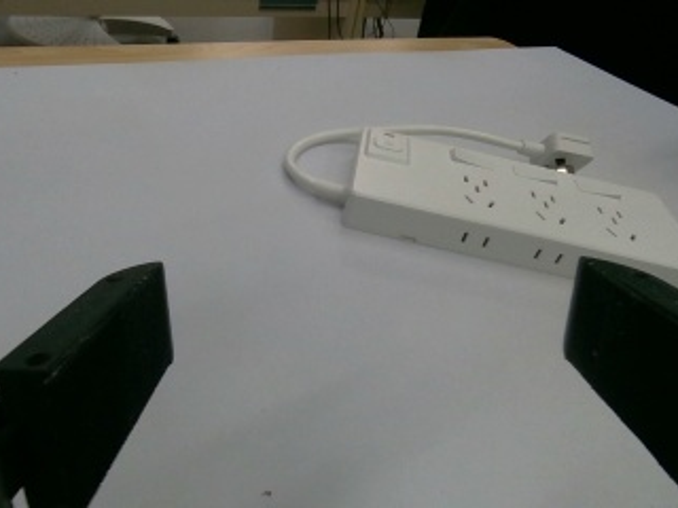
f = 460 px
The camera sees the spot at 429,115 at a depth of 417 mm.
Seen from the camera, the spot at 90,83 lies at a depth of 344 mm.
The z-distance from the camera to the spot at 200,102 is 355 mm.
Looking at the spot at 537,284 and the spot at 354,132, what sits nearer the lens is the spot at 537,284.
